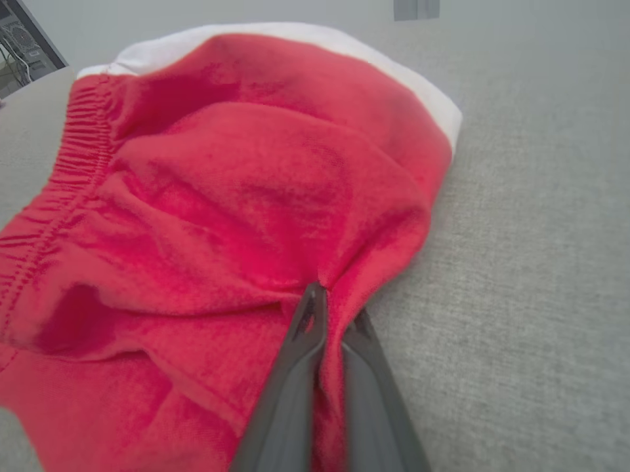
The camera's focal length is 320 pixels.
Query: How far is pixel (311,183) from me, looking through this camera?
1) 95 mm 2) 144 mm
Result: 1
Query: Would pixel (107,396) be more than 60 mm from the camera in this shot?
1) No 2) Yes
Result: 2
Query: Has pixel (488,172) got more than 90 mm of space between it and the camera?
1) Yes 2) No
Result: 1
